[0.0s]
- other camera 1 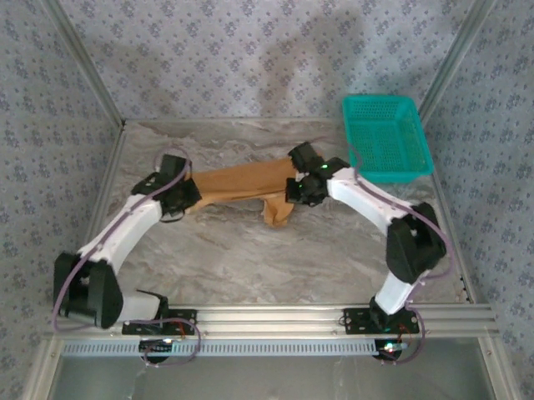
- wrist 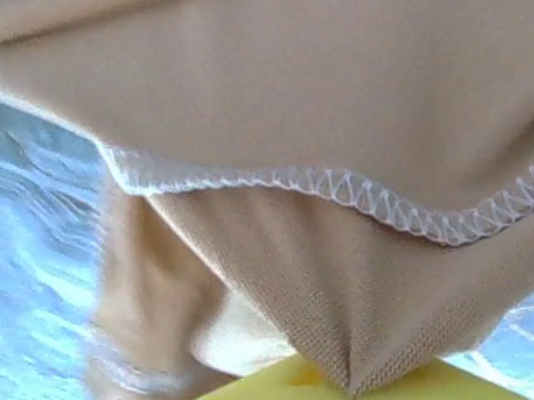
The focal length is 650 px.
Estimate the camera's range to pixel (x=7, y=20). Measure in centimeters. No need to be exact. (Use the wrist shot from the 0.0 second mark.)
around 20 centimetres
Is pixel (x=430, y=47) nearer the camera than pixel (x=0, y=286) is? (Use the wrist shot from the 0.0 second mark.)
yes
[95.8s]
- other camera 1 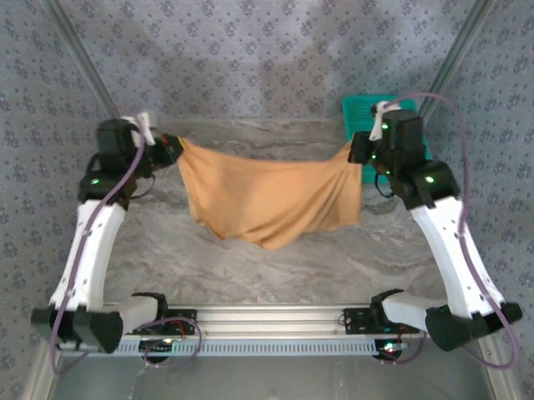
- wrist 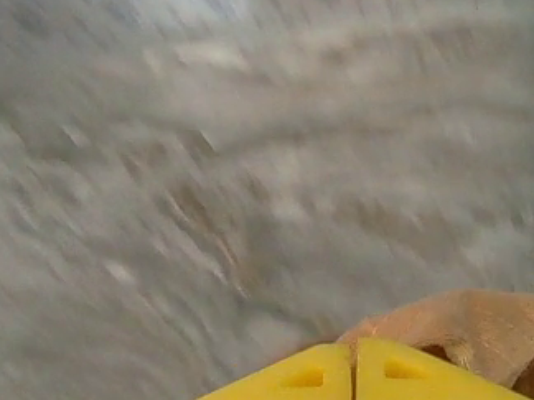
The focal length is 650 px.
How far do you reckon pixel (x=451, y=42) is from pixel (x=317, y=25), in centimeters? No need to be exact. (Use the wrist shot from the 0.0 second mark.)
around 4 centimetres
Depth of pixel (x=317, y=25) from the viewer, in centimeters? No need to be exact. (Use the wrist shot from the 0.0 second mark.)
around 17 centimetres
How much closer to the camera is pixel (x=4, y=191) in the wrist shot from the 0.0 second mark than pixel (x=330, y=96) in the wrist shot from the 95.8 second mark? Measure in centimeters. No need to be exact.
35 centimetres
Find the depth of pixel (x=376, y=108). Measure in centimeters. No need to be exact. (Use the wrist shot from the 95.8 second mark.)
around 57 centimetres
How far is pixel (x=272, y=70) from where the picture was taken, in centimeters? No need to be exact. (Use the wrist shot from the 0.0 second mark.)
around 18 centimetres
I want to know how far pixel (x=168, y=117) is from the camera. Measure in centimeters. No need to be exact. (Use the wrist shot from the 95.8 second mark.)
around 65 centimetres
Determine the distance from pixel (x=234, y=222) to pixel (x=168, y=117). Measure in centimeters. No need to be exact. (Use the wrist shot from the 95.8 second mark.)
around 15 centimetres
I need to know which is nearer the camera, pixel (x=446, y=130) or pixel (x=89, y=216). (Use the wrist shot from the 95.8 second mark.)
pixel (x=446, y=130)
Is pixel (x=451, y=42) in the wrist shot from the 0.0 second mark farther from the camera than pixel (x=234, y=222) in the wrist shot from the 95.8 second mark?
no
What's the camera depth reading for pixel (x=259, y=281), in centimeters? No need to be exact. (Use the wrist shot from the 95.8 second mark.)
around 53 centimetres
